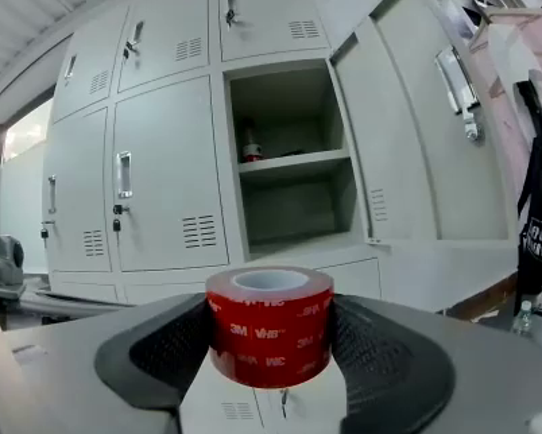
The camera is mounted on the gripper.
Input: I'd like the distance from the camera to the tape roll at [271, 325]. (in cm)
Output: 9.1 cm
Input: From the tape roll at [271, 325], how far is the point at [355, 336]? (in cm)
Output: 3.9 cm
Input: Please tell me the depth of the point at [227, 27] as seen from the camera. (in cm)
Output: 37.6 cm
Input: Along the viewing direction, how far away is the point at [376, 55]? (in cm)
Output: 26.4 cm
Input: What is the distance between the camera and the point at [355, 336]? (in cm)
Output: 8.6 cm
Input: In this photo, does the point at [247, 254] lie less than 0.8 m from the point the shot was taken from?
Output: yes
